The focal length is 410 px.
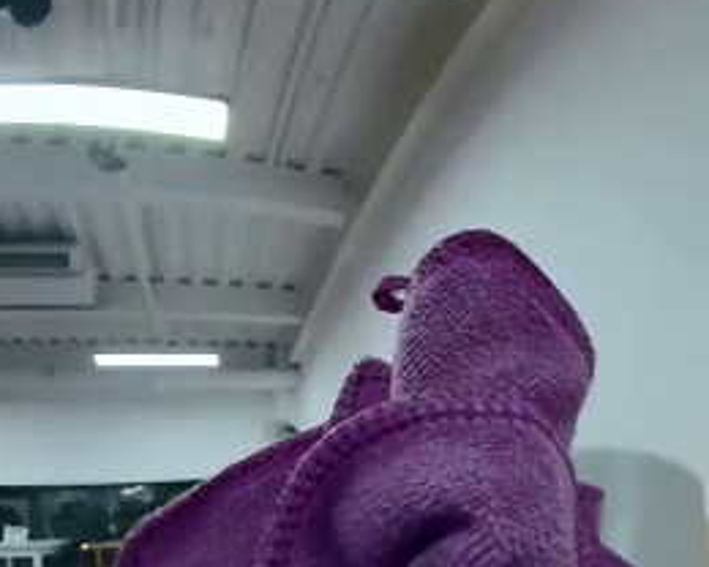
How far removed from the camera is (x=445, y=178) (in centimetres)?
176.1

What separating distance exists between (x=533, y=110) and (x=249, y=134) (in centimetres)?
166.1

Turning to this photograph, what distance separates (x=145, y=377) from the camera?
4203 millimetres

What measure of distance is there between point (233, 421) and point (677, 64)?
14.651ft

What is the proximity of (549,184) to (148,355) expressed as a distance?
384.8 centimetres

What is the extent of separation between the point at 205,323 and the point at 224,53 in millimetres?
2688

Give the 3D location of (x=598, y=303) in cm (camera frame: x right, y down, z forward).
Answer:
(58.4, 2.9, 90.0)

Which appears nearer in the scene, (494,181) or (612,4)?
(612,4)

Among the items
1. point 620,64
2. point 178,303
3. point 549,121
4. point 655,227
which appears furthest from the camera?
point 178,303

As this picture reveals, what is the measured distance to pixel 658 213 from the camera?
2.513ft

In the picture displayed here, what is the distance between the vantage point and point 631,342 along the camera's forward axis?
2.583 ft

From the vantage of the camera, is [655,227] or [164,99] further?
[164,99]

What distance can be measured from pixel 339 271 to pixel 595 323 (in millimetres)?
2233

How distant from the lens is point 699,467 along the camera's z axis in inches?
21.98

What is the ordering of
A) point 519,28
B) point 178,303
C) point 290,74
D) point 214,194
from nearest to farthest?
point 519,28 → point 290,74 → point 214,194 → point 178,303

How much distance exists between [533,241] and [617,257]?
1.093ft

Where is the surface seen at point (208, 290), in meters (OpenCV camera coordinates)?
(-1.279, 0.035, 3.863)

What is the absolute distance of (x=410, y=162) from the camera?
2.09 meters

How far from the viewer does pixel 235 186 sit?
2.58 meters

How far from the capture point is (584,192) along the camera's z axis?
995 millimetres

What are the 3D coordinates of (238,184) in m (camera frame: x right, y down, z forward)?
(-0.680, -0.580, 2.593)

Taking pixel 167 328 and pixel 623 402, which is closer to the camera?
pixel 623 402

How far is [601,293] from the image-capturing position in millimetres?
896
